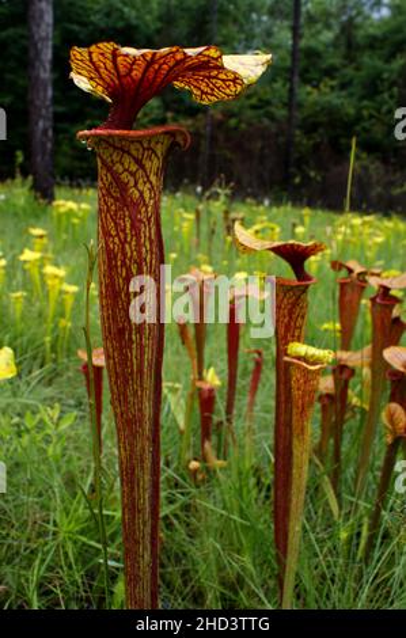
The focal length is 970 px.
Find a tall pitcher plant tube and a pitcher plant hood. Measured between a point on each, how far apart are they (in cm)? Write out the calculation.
Tall pitcher plant tube: at (140, 258), depth ≈ 87.2 cm
Pitcher plant hood: at (159, 72), depth ≈ 83.5 cm
Gap in the image plane ≈ 15.9 cm
Depth gap = 87.2 − 83.5 = 3.7 cm
Distance = √(gap in the image plane² + depth gap²) = √(15.9² + 3.7²) = 16.3 cm
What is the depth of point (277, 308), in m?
1.062
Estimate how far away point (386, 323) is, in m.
1.238
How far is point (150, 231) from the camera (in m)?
0.876
